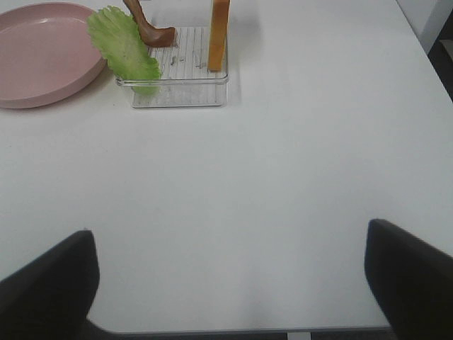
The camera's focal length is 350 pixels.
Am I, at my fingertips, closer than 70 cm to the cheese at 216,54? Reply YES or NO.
YES.

